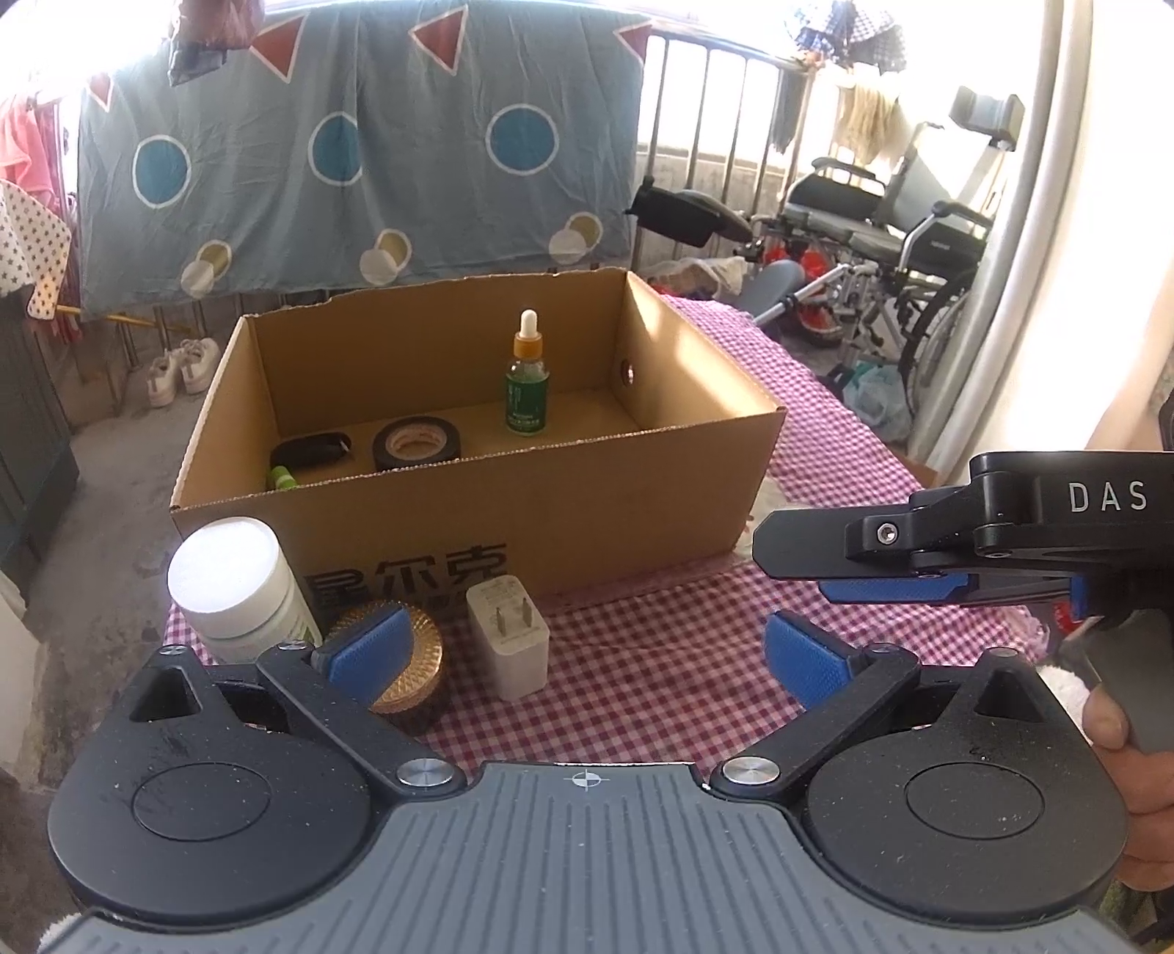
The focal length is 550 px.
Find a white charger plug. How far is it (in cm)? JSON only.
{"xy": [509, 635], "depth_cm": 23.3}
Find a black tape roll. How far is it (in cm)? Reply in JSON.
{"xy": [416, 444], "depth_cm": 38.2}
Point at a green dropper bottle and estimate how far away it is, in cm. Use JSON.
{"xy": [527, 374], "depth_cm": 38.3}
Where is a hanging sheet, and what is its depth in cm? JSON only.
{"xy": [352, 147], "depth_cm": 116.8}
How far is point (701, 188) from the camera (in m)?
1.616
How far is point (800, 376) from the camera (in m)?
0.529
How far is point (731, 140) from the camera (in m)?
1.518
